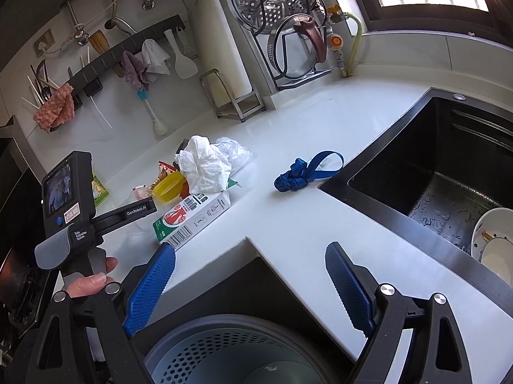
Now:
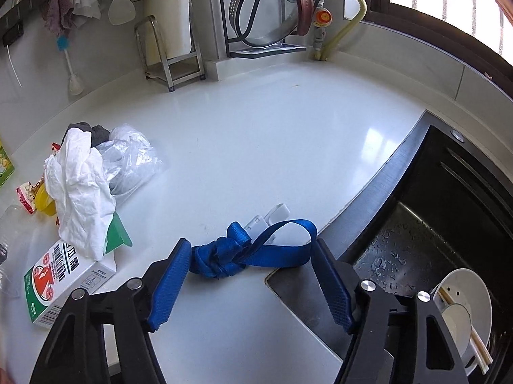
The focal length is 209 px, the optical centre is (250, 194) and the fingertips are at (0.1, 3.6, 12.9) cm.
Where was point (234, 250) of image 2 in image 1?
[299, 167]
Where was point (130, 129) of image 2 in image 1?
[228, 138]
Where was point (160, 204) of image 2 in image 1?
[255, 172]
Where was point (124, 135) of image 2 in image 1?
[226, 140]
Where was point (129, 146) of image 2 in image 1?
[232, 144]
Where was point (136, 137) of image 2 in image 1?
[234, 141]
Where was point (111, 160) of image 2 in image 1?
[222, 151]
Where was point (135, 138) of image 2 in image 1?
[234, 141]
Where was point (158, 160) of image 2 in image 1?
[250, 152]
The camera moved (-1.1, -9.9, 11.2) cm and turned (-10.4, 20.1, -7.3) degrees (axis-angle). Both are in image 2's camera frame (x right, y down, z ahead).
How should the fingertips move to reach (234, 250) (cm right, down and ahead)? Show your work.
Same point in image 1: (299, 167)
Lens distortion: small
Without the rotation = (299, 167) rotated by (10.4, -20.1, 7.3) degrees = (231, 130)
Shift in y = 130 − 250 = -120 px
Pixels from centre = 130 − 194 = -64 px
Depth = (focal length × move down − pixels from centre × move ahead) / shift = (209 × (-9.9) − (-64) × 11.2) / (-120) = (-2069.1 − (-716.8)) / (-120) = -1352.3 / (-120) = 11.3 cm
Right of the camera = (x − centre x) × depth / focal length = (234 − 250) × 11.3 / 209 = -0.9 cm
Down from the camera = (y − centre y) × depth / focal length = (250 − 194) × 11.3 / 209 = 3.0 cm
Offset = (right, down, depth) − fingertips = (-0.9, 3.0, 11.3) − (0.1, 3.6, 12.9) = (-1.0, -0.6, -1.6) cm
Between the fingers? yes
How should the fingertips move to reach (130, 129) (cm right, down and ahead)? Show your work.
Same point in image 1: (228, 138)
Lens distortion: too large to triangulate
Depth ≈ 18.1 cm
Right of the camera ≈ -12.3 cm
Down from the camera ≈ -6.7 cm
Offset = (right, down, depth) − fingertips = (-12.3, -6.7, 18.1) − (0.1, 3.6, 12.9) = (-12.4, -10.3, 5.2) cm
Between the fingers? no
